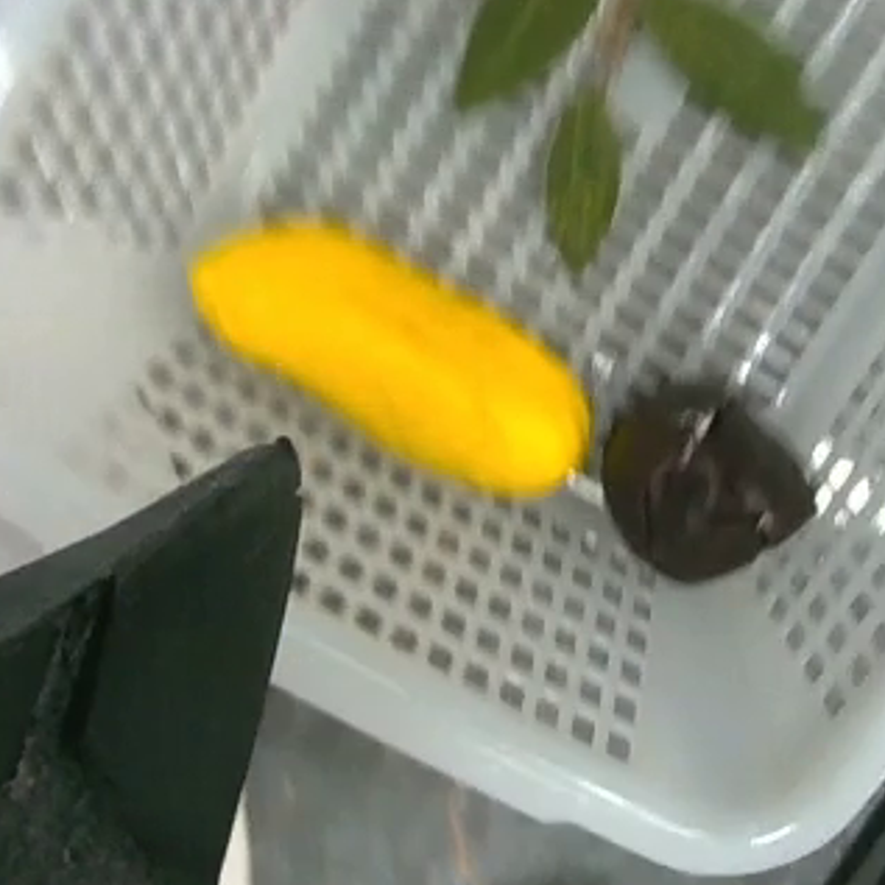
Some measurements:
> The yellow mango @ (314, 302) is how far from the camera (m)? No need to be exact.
Estimated at 0.30 meters.
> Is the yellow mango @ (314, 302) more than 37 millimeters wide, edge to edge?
Yes.
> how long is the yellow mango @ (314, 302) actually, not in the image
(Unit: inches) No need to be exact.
Roughly 5 inches.
